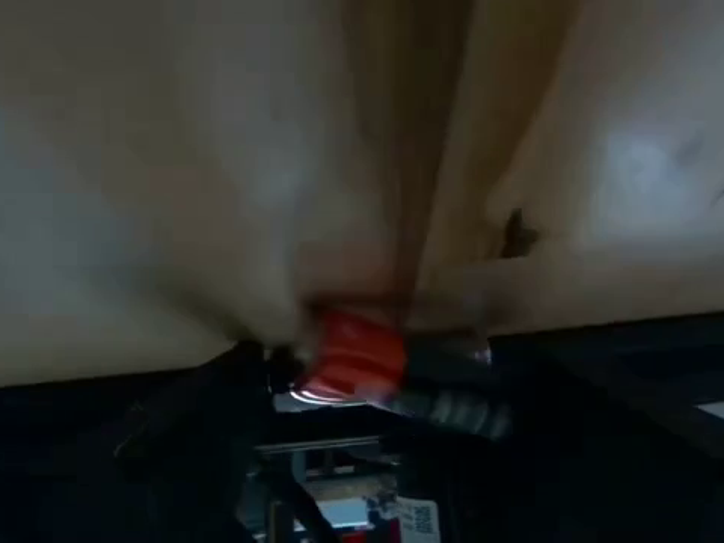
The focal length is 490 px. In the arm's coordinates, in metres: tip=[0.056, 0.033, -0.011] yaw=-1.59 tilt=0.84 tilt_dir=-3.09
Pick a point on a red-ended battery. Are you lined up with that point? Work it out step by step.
Red-ended battery: pixel (350, 359)
Where the gripper would land if lowered straight down: (392, 342)
Gap right in the image ≈ -0.010 m
Gap up in the image ≈ 0.022 m (as if seen from straight overhead; perspective puts the point's pixel below the landing spot)
Image right, in the arm's axes = (cos(yaw), sin(yaw)) = (cos(-1.59), sin(-1.59)) = (-0.019, -1.000)
Image up, in the arm's axes = (-sin(yaw), cos(yaw)) = (1.000, -0.019)
Move = gap right * image right + gap up * image up = -0.010 * (-0.019, -1.000) + 0.022 * (1.000, -0.019) = (0.022, 0.010) m
Goal = tip + move = (0.056, 0.033) + (0.022, 0.010) = (0.078, 0.043) m
Distance to move = sqrt(0.022^2 + 0.010^2) = 0.024 m
Lined up (within 0.02 m)? 0.024 >= 0.02, so no
